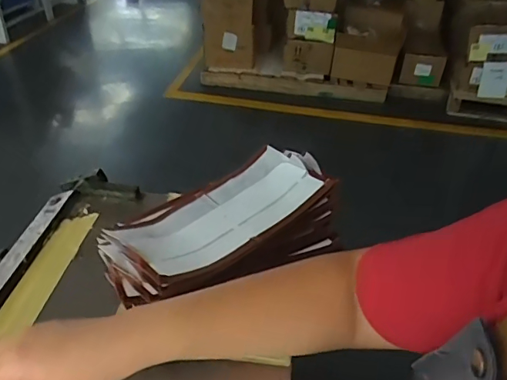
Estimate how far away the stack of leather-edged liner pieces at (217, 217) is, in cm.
48.7
